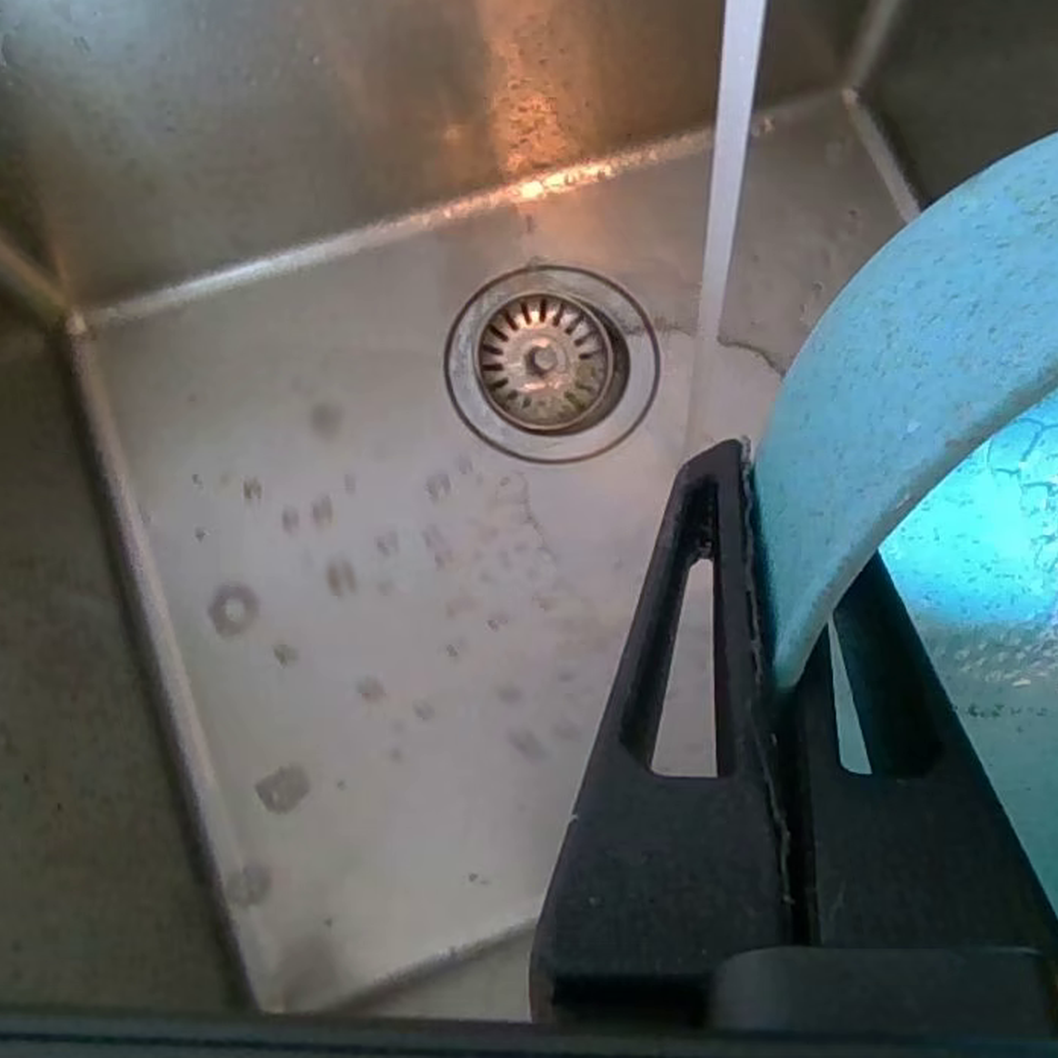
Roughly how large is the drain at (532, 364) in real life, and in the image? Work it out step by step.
Actual size ≈ 11.5 cm
Edge pixels: (447, 364), (657, 364)
Size in the image = 657 − 447 = 210 px
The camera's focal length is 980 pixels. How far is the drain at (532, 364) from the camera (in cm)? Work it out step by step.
Depth = focal length × actual size ÷ size in the image = 980 × 11.5 ÷ 210 = 53.7 cm
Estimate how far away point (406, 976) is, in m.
0.457
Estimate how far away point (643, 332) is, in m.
0.550
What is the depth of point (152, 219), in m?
0.473
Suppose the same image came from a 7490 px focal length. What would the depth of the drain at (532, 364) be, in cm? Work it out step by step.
Depth = focal length × actual size ÷ size in the image = 7490 × 11.5 ÷ 210 = 410.2 cm
